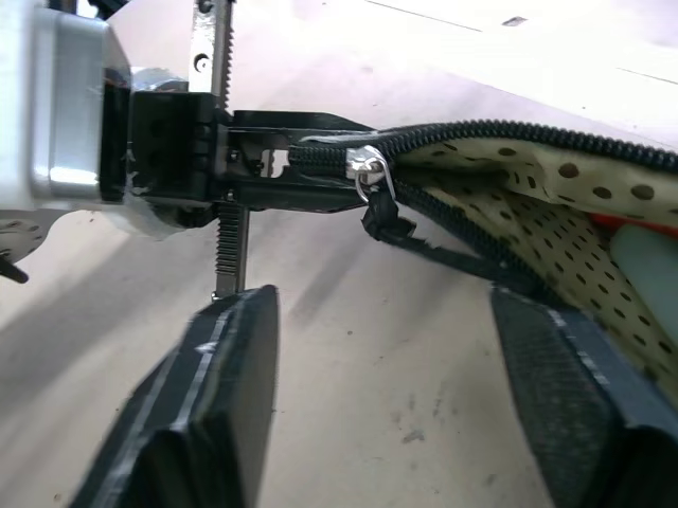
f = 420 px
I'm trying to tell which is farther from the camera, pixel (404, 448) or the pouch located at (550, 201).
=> pixel (404, 448)
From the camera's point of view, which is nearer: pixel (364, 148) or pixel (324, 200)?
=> pixel (364, 148)
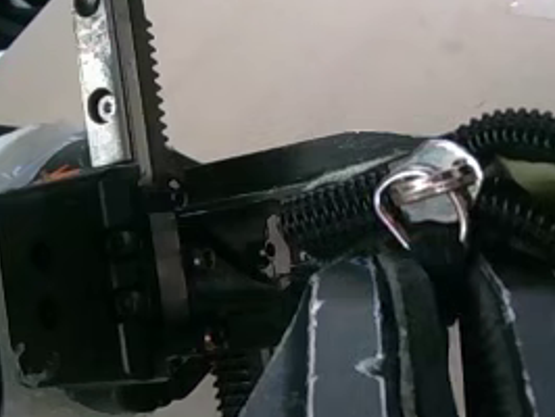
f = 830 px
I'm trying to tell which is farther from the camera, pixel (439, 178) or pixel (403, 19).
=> pixel (403, 19)
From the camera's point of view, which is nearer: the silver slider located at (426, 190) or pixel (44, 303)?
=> the silver slider located at (426, 190)
